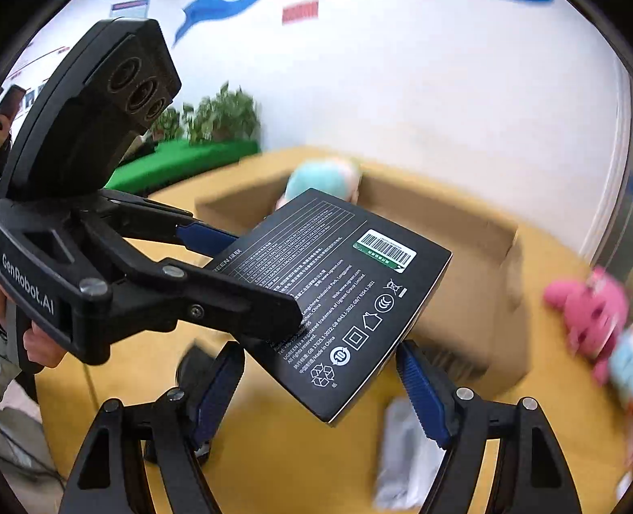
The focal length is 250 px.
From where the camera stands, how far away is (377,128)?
87.4 cm

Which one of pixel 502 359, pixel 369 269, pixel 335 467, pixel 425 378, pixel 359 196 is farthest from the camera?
pixel 359 196

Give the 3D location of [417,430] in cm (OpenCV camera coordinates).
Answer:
(8.5, 14.4, 15.9)

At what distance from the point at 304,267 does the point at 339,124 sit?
102.4 cm

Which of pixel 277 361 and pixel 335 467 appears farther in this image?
pixel 335 467

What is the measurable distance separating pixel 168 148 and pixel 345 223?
1618mm

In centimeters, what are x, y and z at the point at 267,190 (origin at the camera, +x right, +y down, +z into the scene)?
(-8.8, -12.0, 42.7)

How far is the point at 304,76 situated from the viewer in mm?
924

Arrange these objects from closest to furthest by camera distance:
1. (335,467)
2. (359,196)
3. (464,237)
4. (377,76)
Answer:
1. (335,467)
2. (464,237)
3. (359,196)
4. (377,76)

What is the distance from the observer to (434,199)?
440 mm

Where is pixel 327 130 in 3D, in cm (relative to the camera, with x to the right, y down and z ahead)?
(4.7, -56.9, 100.9)

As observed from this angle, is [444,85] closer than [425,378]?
No

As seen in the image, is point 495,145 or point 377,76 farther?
point 377,76

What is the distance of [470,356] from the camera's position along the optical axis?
15.3 centimetres

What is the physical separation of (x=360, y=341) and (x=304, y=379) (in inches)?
1.09

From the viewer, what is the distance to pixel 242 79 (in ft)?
3.704

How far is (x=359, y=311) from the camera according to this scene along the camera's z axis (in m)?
0.104

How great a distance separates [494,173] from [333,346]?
0.904 m

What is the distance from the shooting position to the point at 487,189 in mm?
712

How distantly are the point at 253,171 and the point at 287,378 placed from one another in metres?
0.755

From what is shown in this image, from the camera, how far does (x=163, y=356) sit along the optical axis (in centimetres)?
22.3

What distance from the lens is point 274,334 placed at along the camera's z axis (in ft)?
0.313

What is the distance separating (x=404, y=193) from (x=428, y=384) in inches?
17.95
